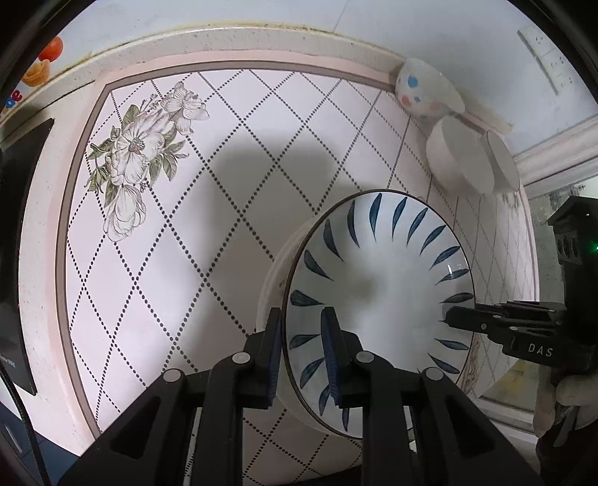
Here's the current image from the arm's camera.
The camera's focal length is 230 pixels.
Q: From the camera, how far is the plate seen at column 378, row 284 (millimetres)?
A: 168
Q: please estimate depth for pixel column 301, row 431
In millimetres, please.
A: 174
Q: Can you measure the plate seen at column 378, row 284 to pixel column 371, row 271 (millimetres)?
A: 12
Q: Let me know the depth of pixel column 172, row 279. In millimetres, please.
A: 172
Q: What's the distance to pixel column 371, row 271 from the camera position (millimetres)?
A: 167
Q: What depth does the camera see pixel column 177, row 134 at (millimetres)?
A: 190
